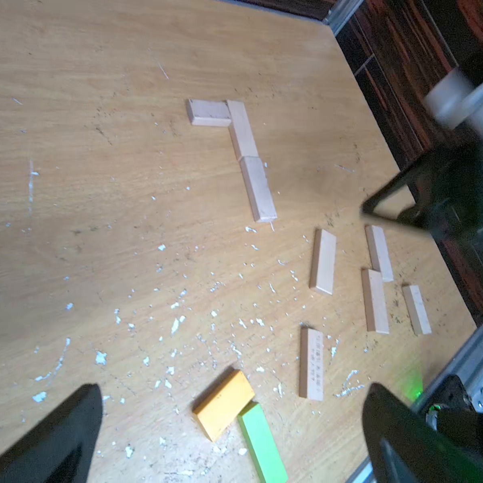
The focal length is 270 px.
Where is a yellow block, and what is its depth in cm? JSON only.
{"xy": [231, 396], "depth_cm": 27.4}
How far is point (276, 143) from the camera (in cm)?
44.1
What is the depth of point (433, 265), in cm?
54.0
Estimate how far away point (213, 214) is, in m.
0.35
